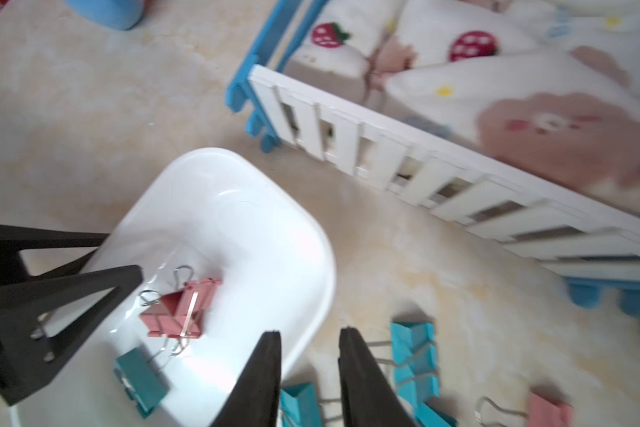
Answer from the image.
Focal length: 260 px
[request] what correction lines the end effector up with the pink binder clip at (x=549, y=416)? horizontal and vertical
Answer in cm.
[reply] Right 17.3 cm and down 12.4 cm
[request] How far does the teal binder clip at (x=411, y=337) sit to either side of the jaws in cm?
[reply] Right 8.0 cm
[request] What is the projected distance from the fingertips to the pink binder clip at (x=549, y=416) along the approach direction in cm?
[reply] 4.2 cm
[request] Give me the depth of the teal binder clip at (x=411, y=337). Answer in cm.
[reply] 20.1 cm
